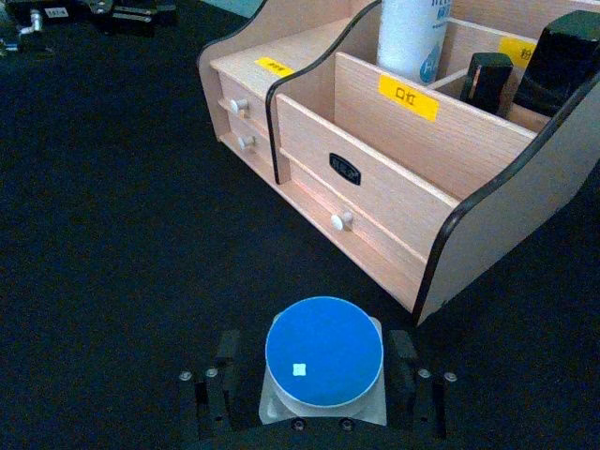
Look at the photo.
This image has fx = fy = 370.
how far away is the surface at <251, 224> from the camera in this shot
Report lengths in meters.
0.303
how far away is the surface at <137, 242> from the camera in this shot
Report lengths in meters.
0.296
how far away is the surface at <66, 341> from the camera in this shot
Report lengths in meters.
0.238
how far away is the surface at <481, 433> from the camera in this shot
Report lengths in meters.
0.188
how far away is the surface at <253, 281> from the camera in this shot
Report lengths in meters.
0.263
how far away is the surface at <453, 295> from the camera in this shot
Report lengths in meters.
0.239
